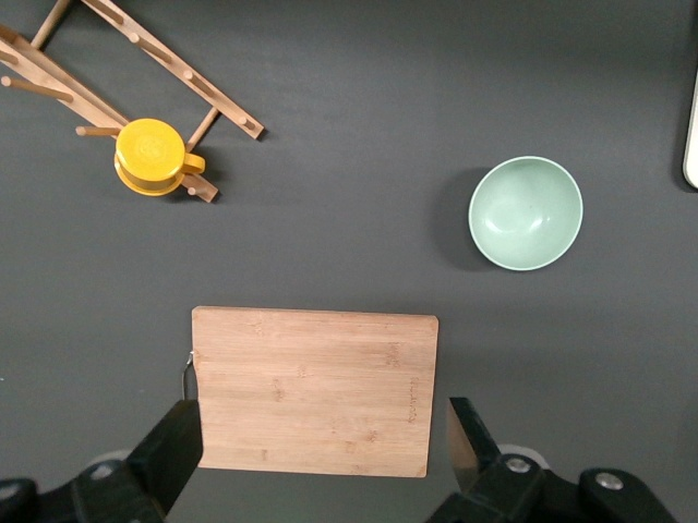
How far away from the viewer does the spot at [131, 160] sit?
About 43.1 cm.
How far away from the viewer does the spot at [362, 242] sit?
About 56.0 cm.
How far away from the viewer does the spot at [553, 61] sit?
About 51.9 cm.
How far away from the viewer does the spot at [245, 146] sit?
About 54.0 cm.
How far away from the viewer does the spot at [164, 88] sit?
About 52.8 cm.
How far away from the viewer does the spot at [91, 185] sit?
About 55.1 cm.
